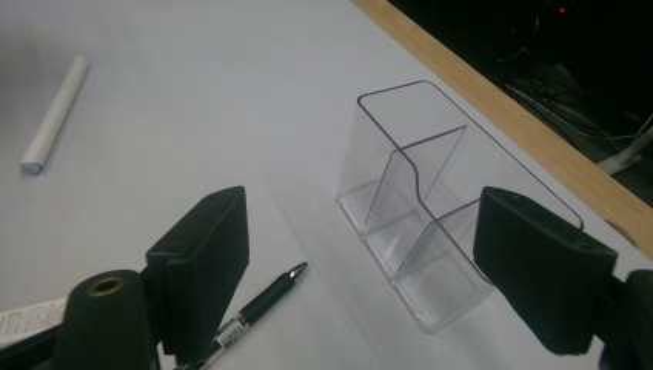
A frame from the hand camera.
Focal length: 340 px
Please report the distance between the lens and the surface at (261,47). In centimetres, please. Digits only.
41.1

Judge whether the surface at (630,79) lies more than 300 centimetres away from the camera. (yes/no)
no

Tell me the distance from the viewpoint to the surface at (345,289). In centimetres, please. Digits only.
23.3

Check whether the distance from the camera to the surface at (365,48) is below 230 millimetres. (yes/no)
no

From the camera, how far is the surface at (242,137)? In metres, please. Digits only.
0.310

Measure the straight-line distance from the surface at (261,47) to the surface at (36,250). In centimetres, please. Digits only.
30.8

